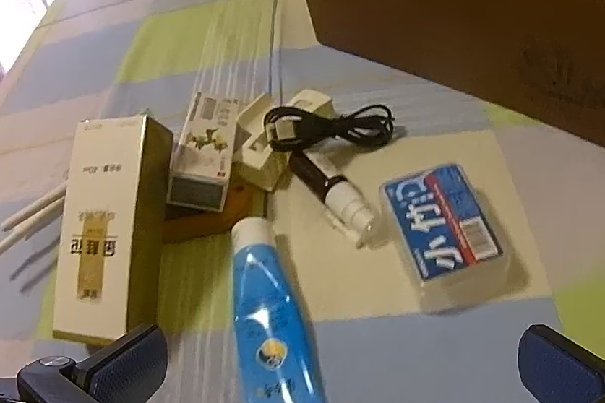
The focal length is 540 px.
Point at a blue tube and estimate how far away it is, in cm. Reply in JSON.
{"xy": [272, 322], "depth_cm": 30.4}
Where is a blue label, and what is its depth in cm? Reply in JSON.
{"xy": [449, 230], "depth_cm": 29.7}
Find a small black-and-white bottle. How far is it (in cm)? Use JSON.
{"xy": [337, 191], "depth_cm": 34.8}
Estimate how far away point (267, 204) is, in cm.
38.3
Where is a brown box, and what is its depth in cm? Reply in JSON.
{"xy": [496, 32], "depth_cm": 34.9}
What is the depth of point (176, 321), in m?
0.329
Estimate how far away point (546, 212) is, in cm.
33.0
